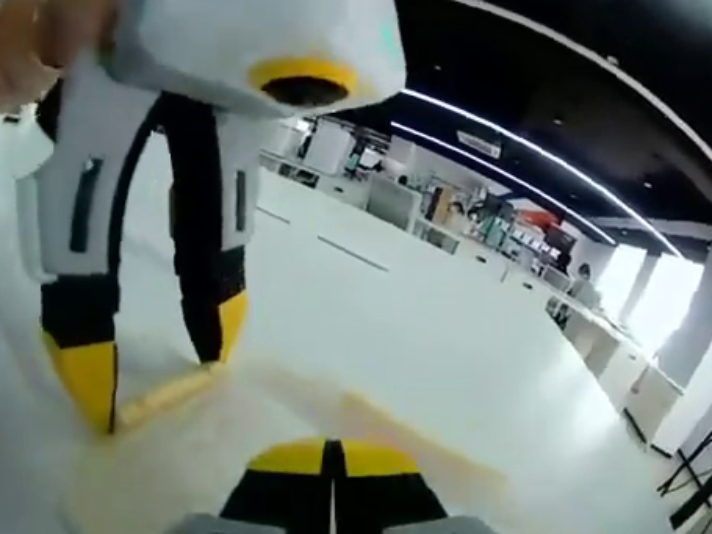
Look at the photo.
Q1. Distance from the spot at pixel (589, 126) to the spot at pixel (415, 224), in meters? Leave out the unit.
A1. 2.77

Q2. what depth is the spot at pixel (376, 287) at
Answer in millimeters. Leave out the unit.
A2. 402

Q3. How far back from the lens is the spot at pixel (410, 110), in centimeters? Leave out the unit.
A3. 524

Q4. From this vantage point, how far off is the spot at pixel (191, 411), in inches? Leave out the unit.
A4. 5

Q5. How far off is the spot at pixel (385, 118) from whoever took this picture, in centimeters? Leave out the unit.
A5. 537

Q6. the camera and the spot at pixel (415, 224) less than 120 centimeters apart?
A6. no

